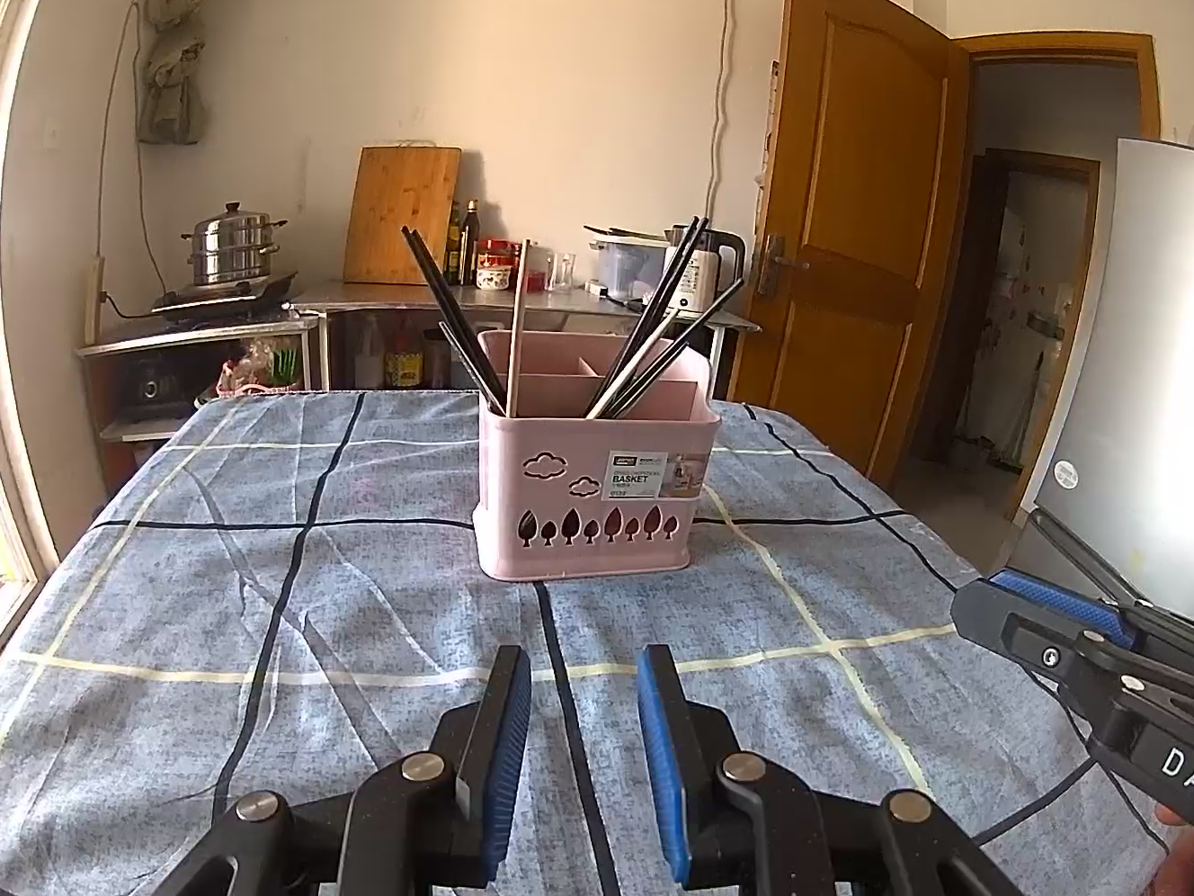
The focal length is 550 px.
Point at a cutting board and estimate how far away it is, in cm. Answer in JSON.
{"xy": [403, 186], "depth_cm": 135.8}
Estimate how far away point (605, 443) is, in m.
0.327
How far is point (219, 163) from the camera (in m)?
1.169
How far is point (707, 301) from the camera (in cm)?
132.3
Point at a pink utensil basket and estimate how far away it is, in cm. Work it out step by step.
Pixel: (577, 499)
Edges: (479, 453), (706, 467)
Size in the image = sqrt((706 - 479)^2 + (467 - 453)^2) = 227 px
Physical size ≈ 14.4 cm
Depth = focal length * physical size / size in the image = 550 * 14.4 / 227 = 34.9 cm
